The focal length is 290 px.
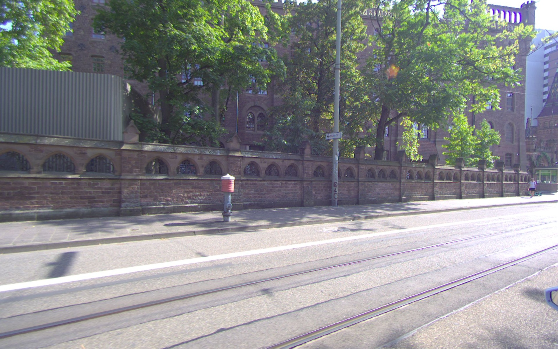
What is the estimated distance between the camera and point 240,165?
1102cm

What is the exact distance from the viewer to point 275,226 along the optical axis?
8.55 m

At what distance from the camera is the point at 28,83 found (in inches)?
372

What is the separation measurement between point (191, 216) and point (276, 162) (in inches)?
171

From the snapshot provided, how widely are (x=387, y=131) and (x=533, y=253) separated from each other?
101ft

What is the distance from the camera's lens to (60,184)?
7.96 m

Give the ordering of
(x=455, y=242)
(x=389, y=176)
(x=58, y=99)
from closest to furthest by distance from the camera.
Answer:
(x=455, y=242)
(x=58, y=99)
(x=389, y=176)

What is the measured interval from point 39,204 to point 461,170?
23.3 metres

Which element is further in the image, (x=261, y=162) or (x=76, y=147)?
(x=261, y=162)

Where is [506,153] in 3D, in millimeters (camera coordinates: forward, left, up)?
(37550, -29651, 2906)

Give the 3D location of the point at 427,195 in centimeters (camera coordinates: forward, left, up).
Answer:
(1819, -929, -115)

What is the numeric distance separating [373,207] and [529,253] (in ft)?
23.6

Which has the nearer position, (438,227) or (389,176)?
(438,227)

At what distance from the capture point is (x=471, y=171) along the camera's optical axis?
70.7 feet

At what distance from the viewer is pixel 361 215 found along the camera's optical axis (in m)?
11.0

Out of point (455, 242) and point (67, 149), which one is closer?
point (455, 242)

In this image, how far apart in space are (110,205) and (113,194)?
32 centimetres

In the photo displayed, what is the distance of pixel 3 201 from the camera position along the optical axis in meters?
7.30

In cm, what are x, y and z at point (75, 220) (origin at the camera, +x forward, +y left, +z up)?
(771, 555, -113)

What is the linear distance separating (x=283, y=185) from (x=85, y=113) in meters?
7.53

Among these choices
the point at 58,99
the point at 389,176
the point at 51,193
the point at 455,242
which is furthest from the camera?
the point at 389,176

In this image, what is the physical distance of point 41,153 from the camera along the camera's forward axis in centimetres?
771

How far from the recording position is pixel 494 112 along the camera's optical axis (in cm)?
3678
